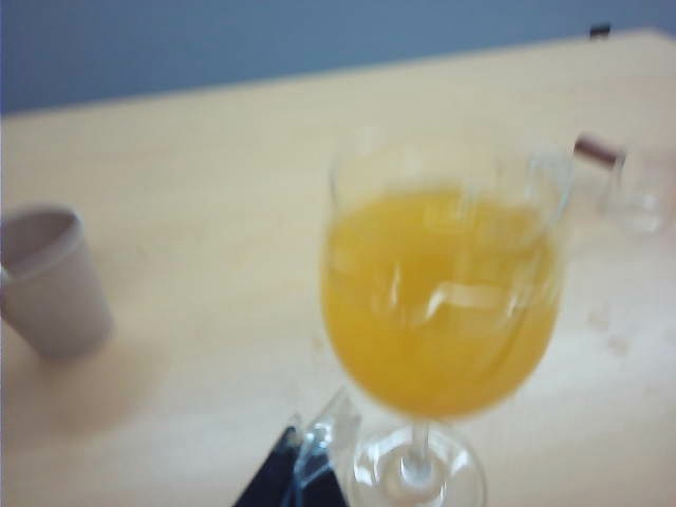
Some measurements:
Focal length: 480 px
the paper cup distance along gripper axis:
0.183 m.
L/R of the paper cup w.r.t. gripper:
Left.
